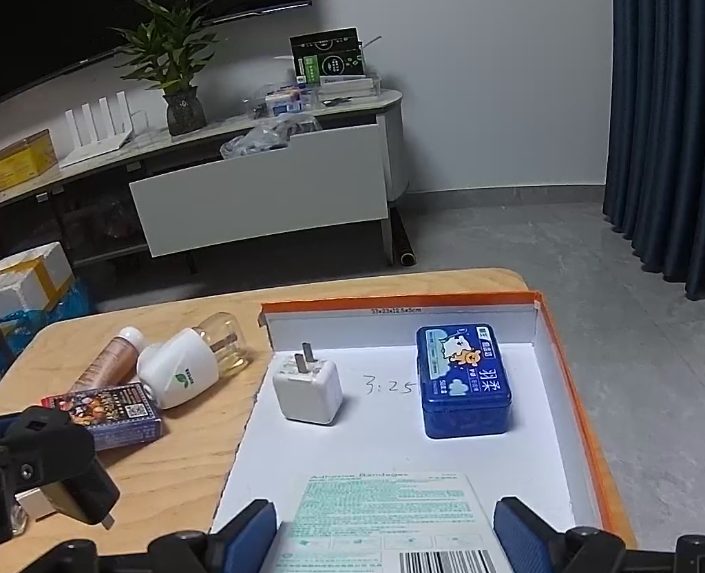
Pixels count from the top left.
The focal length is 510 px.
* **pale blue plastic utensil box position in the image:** not visible
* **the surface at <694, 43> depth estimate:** 915 mm
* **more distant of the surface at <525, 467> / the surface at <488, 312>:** the surface at <488, 312>
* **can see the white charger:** true
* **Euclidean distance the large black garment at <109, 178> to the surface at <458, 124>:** not in this picture
